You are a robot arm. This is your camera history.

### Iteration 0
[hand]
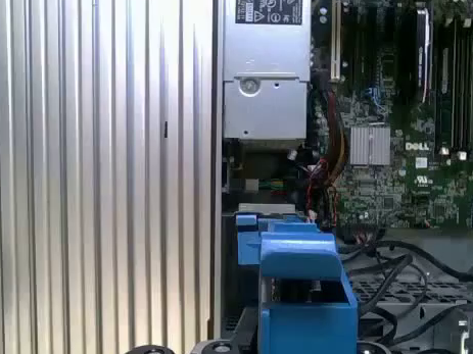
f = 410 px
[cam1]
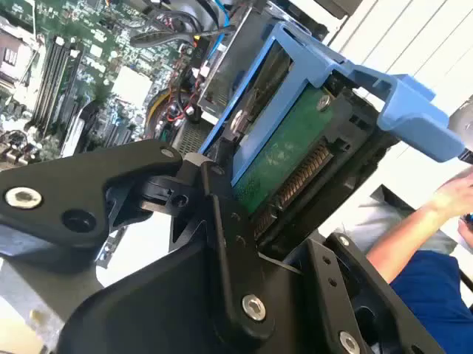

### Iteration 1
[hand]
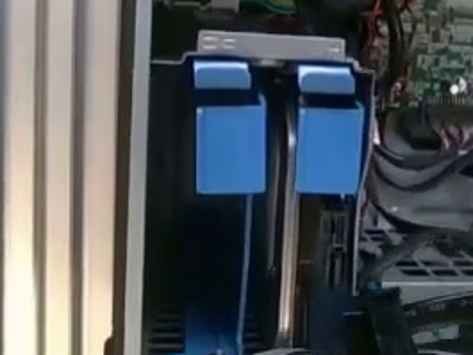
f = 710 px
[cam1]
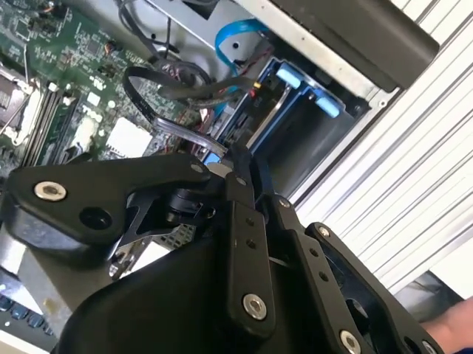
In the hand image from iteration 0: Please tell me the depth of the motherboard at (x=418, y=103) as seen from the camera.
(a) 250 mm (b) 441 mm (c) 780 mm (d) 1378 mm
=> (b)
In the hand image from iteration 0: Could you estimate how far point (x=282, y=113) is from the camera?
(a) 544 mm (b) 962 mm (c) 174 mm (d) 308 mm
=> (d)
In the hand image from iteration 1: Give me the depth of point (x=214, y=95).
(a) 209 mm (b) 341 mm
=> (a)
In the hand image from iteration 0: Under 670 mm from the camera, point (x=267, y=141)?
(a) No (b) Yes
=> (b)
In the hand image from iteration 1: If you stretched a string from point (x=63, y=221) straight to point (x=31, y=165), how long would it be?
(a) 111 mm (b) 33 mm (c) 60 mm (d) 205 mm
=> (b)
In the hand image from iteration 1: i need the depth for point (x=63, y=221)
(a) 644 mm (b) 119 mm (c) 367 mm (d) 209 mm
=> (c)
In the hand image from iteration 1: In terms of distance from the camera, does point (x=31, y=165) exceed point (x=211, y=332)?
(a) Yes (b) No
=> (a)
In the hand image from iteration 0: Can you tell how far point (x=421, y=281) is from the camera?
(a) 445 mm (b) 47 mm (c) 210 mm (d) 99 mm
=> (a)
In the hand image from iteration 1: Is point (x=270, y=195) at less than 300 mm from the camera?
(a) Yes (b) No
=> (a)
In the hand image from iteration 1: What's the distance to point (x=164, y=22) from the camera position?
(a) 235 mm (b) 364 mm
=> (a)
